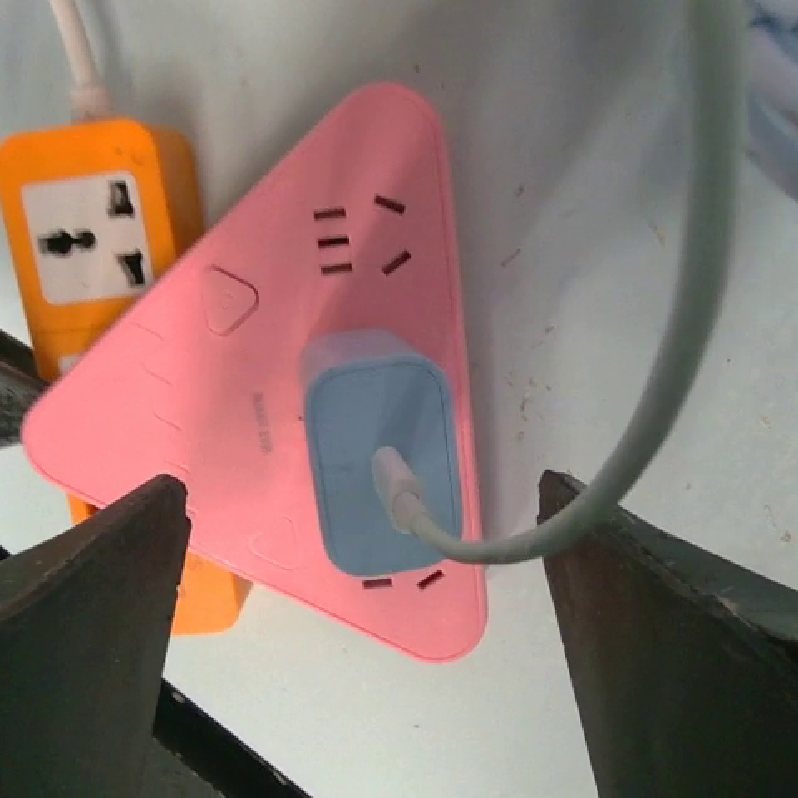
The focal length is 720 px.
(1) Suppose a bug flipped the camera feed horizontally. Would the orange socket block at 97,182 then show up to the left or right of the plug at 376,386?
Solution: right
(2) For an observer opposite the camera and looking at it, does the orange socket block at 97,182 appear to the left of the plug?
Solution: no
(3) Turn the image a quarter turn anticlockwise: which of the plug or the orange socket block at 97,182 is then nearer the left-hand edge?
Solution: the orange socket block
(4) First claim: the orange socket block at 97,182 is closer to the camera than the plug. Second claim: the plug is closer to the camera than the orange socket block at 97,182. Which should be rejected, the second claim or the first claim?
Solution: the first claim
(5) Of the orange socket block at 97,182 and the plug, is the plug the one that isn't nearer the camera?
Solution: no
